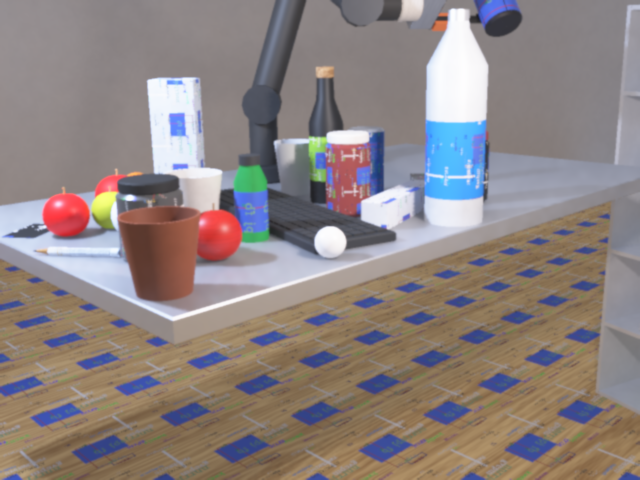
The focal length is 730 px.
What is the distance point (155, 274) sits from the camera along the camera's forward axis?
0.774 metres

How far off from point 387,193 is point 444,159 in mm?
112

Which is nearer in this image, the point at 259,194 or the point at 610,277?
the point at 259,194

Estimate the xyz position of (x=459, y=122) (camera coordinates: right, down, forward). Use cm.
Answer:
(20.1, -16.9, 104.9)

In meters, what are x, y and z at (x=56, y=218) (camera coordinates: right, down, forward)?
(-0.376, -0.031, 1.042)

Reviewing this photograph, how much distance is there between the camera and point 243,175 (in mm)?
1001

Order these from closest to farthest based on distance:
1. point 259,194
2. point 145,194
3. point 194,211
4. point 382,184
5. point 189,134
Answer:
point 194,211
point 145,194
point 259,194
point 189,134
point 382,184

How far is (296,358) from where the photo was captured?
7.565 feet

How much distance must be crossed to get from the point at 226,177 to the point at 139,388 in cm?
86.5

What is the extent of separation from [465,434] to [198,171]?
1.109 metres

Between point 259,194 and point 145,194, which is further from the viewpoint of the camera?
point 259,194

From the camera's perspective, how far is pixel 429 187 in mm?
1100

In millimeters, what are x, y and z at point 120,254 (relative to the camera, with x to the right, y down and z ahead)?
(-259, 19, 946)

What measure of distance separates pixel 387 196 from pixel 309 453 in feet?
2.891

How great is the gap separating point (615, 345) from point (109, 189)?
150.6cm

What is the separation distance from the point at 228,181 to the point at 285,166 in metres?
0.218

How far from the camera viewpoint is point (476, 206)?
1.091 metres

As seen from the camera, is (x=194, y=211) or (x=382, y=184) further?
(x=382, y=184)

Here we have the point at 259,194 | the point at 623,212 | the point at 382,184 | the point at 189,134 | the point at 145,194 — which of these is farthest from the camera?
the point at 623,212

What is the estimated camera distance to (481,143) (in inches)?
42.20

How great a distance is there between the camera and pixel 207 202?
101.1 centimetres

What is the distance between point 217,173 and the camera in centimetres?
104.8

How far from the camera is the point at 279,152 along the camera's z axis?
132.6cm
